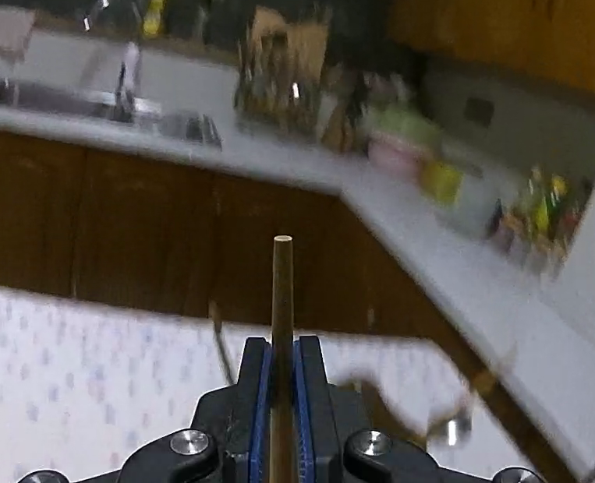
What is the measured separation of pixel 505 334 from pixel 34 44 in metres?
1.698

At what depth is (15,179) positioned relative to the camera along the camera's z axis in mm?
1125

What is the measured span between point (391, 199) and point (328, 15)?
3.026 feet

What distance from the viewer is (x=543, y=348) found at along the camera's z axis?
0.743 m

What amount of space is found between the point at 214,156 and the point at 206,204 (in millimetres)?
133

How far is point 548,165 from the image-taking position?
4.248ft

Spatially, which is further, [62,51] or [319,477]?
[62,51]

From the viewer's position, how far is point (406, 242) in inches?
41.49

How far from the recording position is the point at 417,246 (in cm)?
104.8

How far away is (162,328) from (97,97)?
4.036ft

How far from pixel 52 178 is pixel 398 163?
3.756 ft

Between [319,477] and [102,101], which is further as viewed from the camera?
[102,101]

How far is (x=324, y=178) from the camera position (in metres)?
1.367

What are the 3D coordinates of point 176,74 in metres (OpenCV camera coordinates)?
(-0.431, -0.600, 1.617)

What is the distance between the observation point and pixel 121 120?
1.382 metres

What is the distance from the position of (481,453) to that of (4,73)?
1.809 m

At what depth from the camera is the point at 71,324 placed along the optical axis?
21.15 inches

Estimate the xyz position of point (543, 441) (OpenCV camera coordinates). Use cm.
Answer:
(34.3, 27.8, 56.5)

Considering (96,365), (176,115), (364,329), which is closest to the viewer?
(96,365)

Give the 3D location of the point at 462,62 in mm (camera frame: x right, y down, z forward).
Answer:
(675, -718, 1774)

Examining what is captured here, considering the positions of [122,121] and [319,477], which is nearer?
[319,477]

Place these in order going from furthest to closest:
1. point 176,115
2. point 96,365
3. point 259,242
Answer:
point 176,115
point 259,242
point 96,365

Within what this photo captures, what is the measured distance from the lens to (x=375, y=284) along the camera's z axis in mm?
1100
